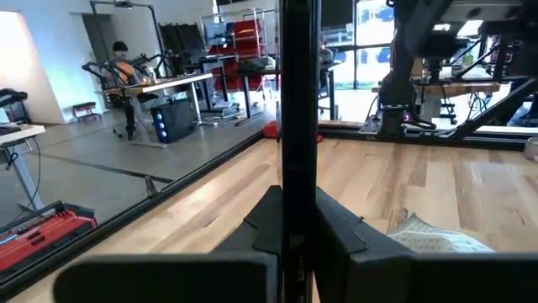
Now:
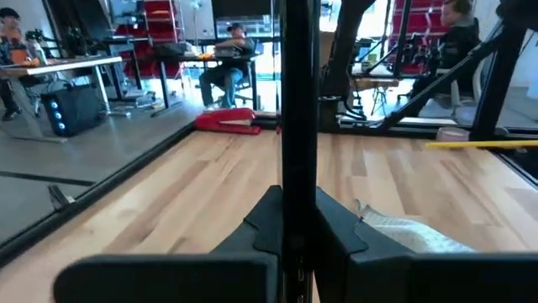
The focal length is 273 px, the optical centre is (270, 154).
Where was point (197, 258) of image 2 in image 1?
on the gripper
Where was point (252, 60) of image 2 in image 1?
[330, 70]
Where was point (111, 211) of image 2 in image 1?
[187, 201]
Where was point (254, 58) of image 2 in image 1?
[332, 68]
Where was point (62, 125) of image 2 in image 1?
[164, 133]
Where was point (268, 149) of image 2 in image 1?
[327, 156]
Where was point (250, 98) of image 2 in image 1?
[327, 107]
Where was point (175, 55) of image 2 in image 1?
[257, 69]
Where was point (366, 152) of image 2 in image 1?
[430, 162]
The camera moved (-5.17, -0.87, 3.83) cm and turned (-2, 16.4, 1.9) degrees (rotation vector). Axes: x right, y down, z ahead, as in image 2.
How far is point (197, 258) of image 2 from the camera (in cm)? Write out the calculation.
Match in image 1: it moves with the camera, so can't triangulate
Depth ≈ 3.5 cm
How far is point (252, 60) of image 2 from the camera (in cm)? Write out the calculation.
Match in image 1: (330, 70)
Lens distortion: small
Corrected for the turn = (330, 70) rotated by (2, -16.4, -1.9) degrees = (248, 61)
Disparity in x = 248 - 252 = -4 px, too small to triangulate
Depth ≈ 339.9 cm
